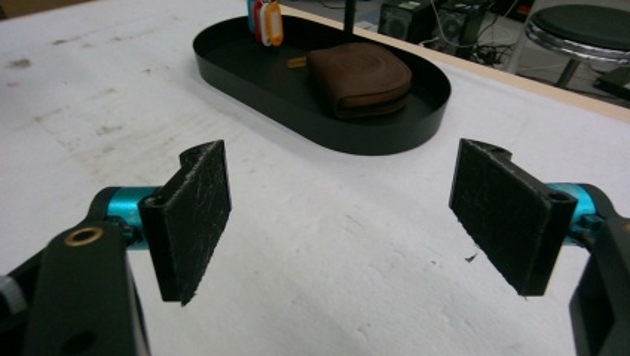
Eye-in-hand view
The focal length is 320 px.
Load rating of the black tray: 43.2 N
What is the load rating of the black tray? 43.2 N
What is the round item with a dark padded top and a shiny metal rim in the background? It is a stool.
What is the direct line distance between the wallet @ 360,79 and pixel 124,110? [cm] About 23.0 centimetres
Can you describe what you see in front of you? A white, slightly stained tabletop holds a black oval tray with a brown zipped wallet and some colourful tags, seen between two black gripper fingers, with a stool and cables in the background.
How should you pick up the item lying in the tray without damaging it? Grip it gently by its sides.
